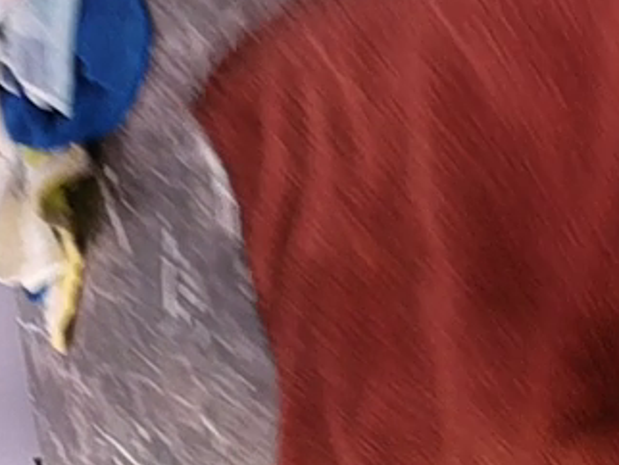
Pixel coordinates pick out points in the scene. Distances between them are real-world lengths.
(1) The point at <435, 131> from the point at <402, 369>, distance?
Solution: 5.5cm
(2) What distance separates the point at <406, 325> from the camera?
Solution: 14.4cm
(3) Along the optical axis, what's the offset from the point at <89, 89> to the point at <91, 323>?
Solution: 8.1cm
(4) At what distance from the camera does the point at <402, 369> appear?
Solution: 14.7cm
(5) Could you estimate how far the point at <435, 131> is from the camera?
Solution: 12.9cm
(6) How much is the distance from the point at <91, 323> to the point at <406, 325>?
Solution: 30.1cm
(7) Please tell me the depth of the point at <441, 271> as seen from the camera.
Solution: 13.3cm
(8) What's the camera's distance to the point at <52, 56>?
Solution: 31.1cm
